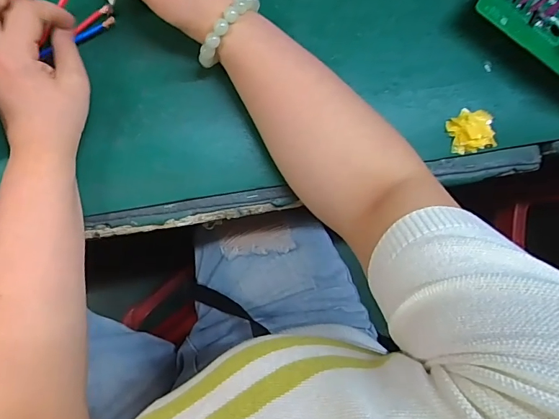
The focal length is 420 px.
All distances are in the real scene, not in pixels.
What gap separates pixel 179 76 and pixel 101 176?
0.114 m

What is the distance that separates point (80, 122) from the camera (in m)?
0.323

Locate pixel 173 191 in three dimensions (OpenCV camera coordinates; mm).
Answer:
(-95, -16, 369)

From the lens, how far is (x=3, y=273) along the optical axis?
0.287 m

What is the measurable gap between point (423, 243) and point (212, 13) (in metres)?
0.229

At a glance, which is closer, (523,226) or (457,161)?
(457,161)

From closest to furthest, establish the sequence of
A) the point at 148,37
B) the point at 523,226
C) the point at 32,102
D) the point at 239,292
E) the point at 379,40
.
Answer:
the point at 32,102 → the point at 148,37 → the point at 379,40 → the point at 239,292 → the point at 523,226

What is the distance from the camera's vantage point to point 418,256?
272 mm

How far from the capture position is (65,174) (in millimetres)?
318

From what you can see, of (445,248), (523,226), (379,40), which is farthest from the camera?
(523,226)

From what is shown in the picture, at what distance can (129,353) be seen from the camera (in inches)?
18.74

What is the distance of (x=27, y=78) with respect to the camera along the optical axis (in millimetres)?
285

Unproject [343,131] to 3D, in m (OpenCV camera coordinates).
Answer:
(0.049, -0.060, 0.328)

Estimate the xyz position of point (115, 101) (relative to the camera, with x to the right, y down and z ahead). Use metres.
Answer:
(-0.145, -0.096, 0.362)

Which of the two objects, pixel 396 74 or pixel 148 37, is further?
pixel 396 74

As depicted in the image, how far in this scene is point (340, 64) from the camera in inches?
15.99

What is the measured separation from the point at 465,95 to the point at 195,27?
0.882 feet

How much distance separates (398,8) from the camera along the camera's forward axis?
0.419m

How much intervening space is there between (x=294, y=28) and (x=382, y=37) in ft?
0.283

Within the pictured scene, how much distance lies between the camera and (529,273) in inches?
9.28

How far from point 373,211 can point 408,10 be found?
0.218 metres

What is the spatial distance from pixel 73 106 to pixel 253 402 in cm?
25.1
